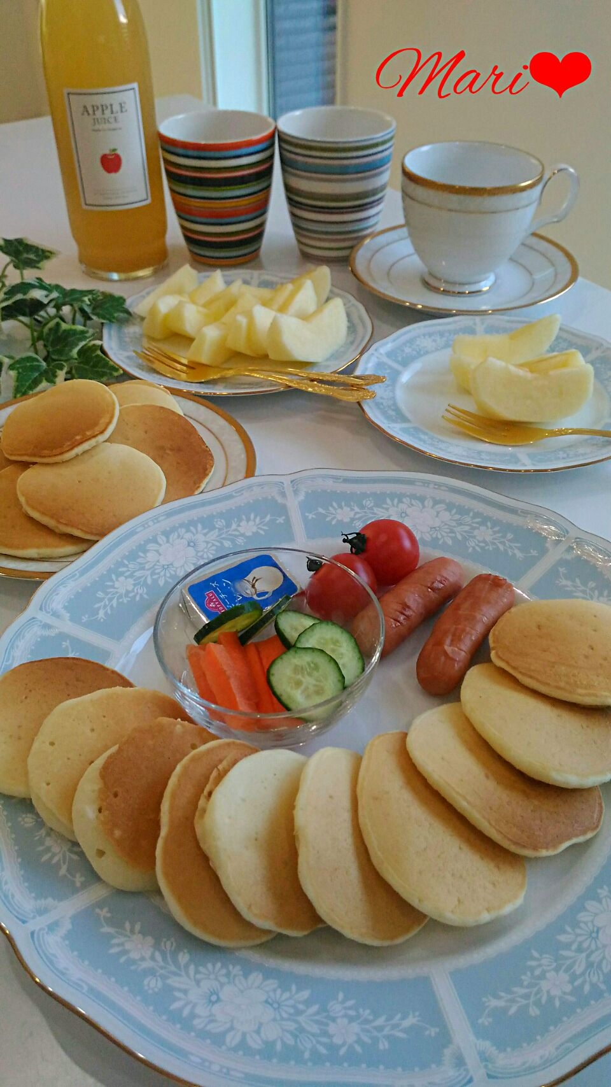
[request] In terms of depth, which comes first from the camera: the small white plate seen at column 230, row 386 or the pancake seen at column 191, row 862? Reply in plain English.
[reply] For the small white plate seen at column 230, row 386 versus the pancake seen at column 191, row 862, closer to the camera is the pancake.
[request] How far away does the gold fork seen at column 260, row 370 sit from the point where this was shot? Report lengths in inches. Reply in plain English.
[reply] The z-distance from the camera to the gold fork seen at column 260, row 370 is 24.3 inches.
[request] depth of the plate of apple slices seen at column 240, row 327
Report lengths in inches. Reply in plain English.
[reply] The plate of apple slices seen at column 240, row 327 lies at roughly 24.5 inches from the camera.
[request] Which object, the glass bowl seen at column 258, row 723 or the white saucer seen at column 506, row 290, has more distance to the camera? Reply in plain English.
[reply] In this photo, of the glass bowl seen at column 258, row 723 and the white saucer seen at column 506, row 290, the more distant one is the white saucer.
